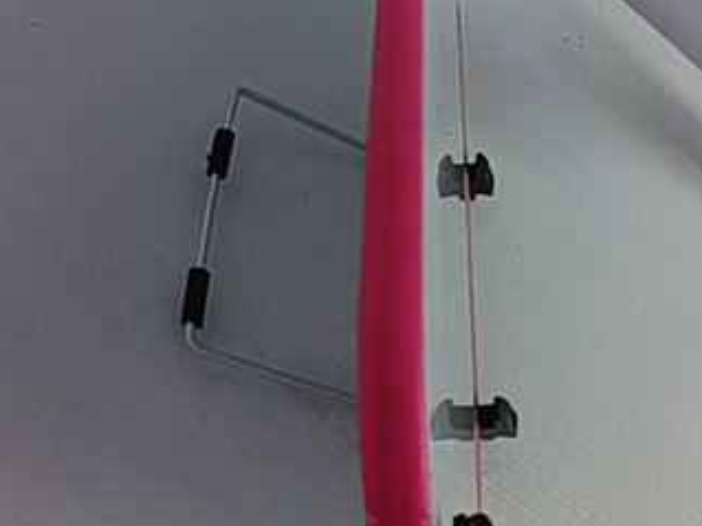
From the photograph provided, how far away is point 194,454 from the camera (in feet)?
1.040

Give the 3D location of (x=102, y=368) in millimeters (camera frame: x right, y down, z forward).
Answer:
(-109, 48, 317)

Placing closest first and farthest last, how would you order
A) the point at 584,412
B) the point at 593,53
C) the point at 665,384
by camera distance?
the point at 584,412 < the point at 665,384 < the point at 593,53

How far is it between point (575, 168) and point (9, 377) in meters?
0.405

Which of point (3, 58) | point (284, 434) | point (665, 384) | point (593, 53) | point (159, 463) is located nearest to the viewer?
point (159, 463)

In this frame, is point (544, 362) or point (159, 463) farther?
point (544, 362)

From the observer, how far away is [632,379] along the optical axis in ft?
1.475

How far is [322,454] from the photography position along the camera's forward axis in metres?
0.343

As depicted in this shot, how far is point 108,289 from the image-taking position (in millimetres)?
335

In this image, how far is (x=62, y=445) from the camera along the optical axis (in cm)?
29.3

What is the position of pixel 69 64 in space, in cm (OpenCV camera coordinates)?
(-15.6, -10.3, 38.1)

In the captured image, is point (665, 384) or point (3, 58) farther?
point (665, 384)

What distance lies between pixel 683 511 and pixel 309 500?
0.788ft

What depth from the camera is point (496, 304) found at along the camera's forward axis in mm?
432

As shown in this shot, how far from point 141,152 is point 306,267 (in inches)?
4.11

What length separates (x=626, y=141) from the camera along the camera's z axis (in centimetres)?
57.9

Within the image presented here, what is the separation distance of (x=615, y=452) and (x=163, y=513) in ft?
0.849

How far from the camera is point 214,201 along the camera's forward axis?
38.2cm

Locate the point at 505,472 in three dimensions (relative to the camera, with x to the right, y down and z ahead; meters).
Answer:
(0.078, 0.111, 0.379)

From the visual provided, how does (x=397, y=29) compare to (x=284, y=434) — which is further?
(x=284, y=434)

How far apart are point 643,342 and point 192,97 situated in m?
0.325

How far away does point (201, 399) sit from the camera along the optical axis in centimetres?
33.0

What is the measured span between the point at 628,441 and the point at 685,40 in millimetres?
516
